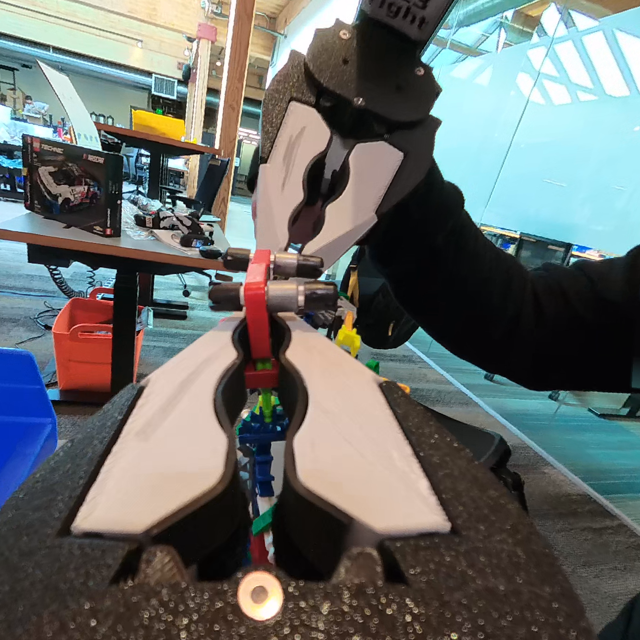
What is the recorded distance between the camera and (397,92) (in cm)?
21.5

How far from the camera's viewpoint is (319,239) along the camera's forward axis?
0.18 m

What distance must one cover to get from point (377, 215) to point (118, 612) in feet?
0.60

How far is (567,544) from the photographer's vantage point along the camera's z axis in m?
1.42

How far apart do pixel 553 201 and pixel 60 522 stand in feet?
8.34

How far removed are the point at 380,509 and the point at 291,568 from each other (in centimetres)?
9.9

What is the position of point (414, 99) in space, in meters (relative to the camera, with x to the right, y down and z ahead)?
(0.046, -0.113, 0.217)

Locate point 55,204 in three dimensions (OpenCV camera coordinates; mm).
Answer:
(-940, -409, 1275)

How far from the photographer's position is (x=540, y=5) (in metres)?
3.89

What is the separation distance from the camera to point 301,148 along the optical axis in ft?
0.64

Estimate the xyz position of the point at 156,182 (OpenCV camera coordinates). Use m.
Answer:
(-0.988, -0.813, 2.236)

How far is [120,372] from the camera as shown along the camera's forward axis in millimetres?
1362

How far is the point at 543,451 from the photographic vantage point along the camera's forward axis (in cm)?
198.2

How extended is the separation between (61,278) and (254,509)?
185.9 centimetres

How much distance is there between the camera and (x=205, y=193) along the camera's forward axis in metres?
2.93

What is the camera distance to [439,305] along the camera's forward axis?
34.9 cm

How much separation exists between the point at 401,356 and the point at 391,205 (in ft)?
8.46
